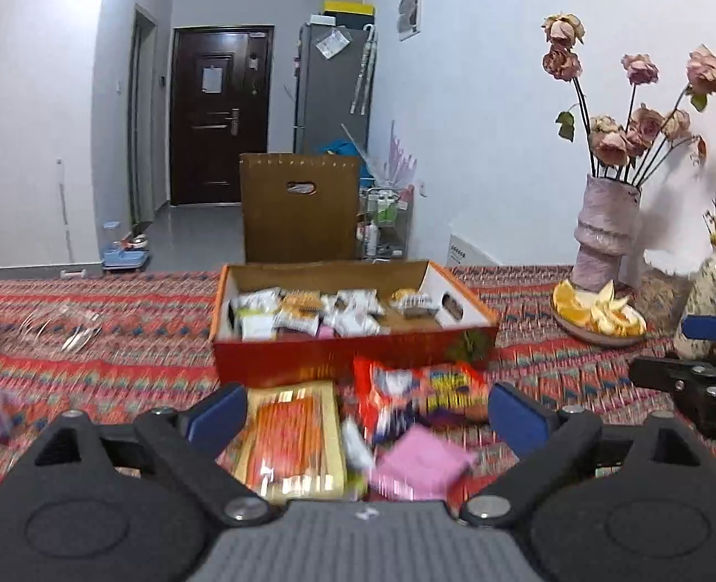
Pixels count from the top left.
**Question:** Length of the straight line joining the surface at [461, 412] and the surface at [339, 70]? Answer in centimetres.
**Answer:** 302.6 cm

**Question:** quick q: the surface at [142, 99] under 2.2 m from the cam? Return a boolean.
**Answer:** False

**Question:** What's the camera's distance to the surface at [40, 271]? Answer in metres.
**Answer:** 2.363 m

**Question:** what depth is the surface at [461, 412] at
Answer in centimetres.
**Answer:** 38.9 cm

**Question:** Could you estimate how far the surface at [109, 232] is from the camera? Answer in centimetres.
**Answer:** 264.5 cm

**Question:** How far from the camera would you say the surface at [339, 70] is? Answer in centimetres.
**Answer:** 282.2 cm

